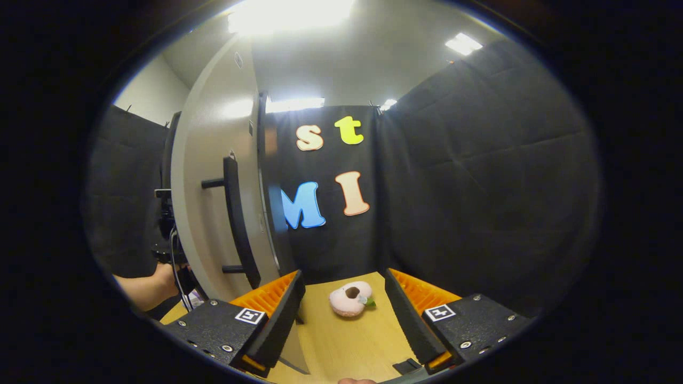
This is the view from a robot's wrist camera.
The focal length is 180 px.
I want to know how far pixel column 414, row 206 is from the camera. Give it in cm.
approx. 85.8 centimeters

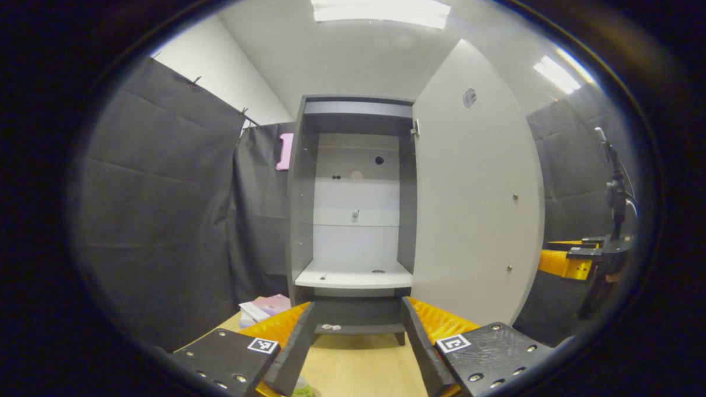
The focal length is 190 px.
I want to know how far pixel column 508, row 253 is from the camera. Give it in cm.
approx. 19.2 centimeters

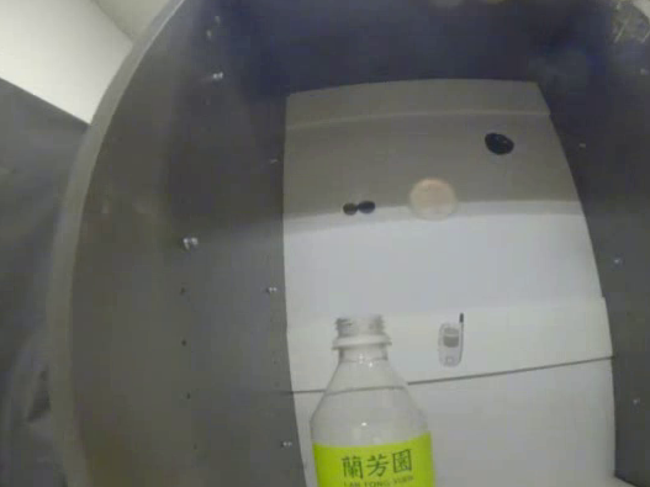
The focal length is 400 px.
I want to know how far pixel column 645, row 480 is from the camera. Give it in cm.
approx. 23.2 centimeters

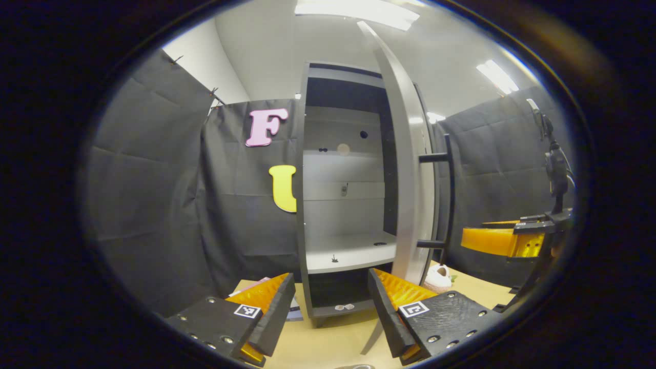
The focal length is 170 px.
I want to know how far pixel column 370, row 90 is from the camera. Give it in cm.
approx. 49.6 centimeters

